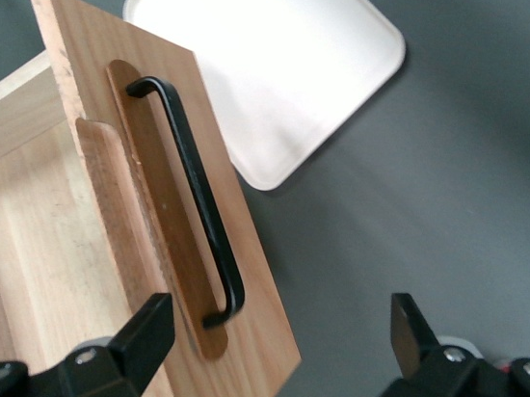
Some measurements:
### What move do the gripper fingers need, in their own frame, to reach the handle at (147,85)? Tell me briefly.
Roughly 8.8 centimeters left, 9.8 centimeters up and 9.3 centimeters forward.

